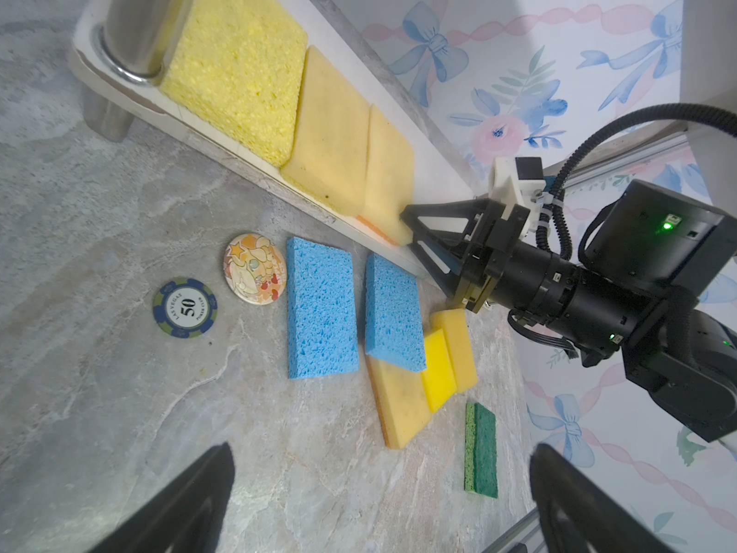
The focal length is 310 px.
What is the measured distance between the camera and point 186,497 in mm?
73

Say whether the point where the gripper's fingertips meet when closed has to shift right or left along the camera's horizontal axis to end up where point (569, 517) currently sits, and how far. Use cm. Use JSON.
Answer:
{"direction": "right", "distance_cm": 4.6}

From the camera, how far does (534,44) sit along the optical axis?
538mm

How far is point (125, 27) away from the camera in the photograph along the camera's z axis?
5.97 inches

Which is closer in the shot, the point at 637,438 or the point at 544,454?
the point at 544,454

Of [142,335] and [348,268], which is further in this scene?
[348,268]

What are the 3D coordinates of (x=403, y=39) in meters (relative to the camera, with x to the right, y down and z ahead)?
(0.061, -0.376, 0.535)

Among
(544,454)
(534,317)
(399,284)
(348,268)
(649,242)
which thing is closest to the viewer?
(544,454)

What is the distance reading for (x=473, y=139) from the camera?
723 mm

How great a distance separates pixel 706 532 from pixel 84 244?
36.91 inches

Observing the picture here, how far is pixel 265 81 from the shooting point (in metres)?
0.219

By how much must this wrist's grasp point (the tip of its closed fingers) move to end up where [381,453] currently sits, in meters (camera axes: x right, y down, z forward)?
(0.012, 0.125, 0.236)

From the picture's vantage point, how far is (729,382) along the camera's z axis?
19.5 centimetres

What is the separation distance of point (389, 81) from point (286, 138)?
16.13 inches

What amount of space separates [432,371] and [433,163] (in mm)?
268

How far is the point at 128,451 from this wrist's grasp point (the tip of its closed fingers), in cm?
17.5

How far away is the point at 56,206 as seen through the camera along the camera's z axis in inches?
7.39

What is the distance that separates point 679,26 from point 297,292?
748 millimetres

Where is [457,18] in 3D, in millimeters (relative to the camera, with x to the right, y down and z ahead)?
(146, -391, 506)

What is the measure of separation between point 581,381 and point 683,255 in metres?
0.626

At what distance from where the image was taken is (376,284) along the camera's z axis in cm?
34.8

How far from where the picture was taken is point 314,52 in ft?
0.856

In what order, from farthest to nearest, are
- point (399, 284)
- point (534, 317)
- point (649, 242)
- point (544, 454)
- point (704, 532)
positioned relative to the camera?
point (704, 532) → point (399, 284) → point (534, 317) → point (649, 242) → point (544, 454)

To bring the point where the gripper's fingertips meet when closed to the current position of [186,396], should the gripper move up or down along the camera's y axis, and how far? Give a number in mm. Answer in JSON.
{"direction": "down", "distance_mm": 23}

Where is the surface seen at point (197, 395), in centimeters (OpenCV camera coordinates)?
(-11.8, 7.7, 21.7)

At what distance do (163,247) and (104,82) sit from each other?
0.308 feet

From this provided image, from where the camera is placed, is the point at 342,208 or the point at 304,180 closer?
the point at 304,180
